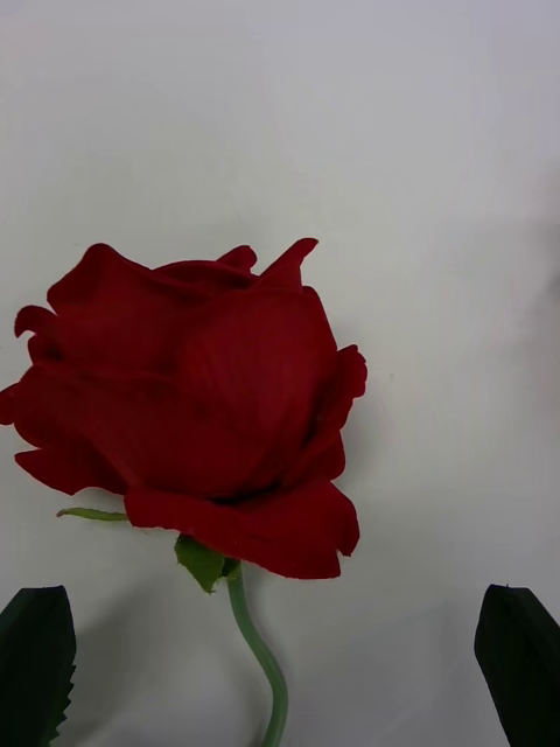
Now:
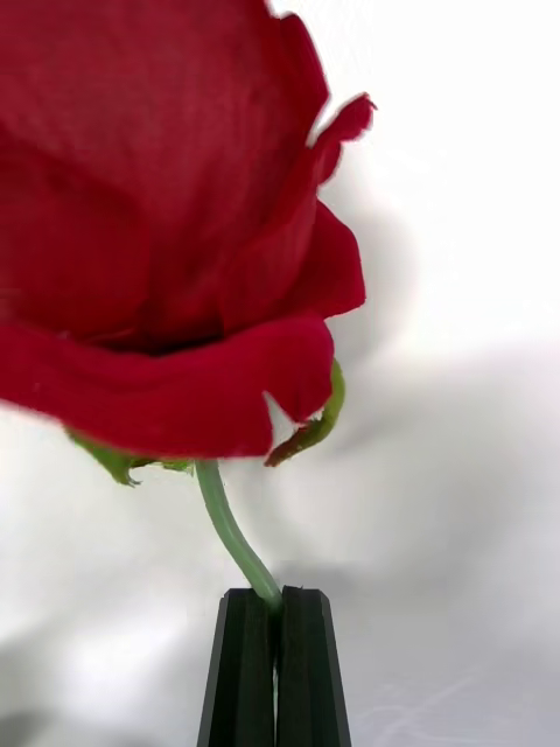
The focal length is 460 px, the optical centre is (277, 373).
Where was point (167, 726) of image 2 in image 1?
out of view
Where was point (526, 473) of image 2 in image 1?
[459, 531]
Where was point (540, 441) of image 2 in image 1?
[468, 507]
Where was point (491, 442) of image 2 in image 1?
[433, 506]
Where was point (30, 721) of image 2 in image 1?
out of view
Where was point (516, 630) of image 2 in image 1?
[458, 663]
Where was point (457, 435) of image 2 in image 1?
[409, 499]
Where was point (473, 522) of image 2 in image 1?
[422, 569]
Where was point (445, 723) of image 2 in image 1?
out of view
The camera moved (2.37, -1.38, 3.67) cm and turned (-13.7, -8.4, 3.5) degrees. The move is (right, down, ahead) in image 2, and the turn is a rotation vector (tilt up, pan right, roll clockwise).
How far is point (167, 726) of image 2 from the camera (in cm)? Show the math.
In image 1: out of view, so can't triangulate
Depth ≈ 11.6 cm
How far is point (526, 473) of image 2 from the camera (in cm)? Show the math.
In image 1: (459, 531)
Lens distortion: small
With the camera's turn undone = (459, 531) rotated by (13.7, 8.4, -3.5) degrees = (537, 409)
Shift in y = 409 - 473 = -64 px
Pixels from centre = 409 - 373 = 36 px
Depth = (focal length · move down - pixels from centre · move ahead) / shift = (460 · (-1.38) - 36 · 3.67) / (-64) = (-634.8 - 132.12) / (-64) = -766.92 / (-64) = 12.0 cm
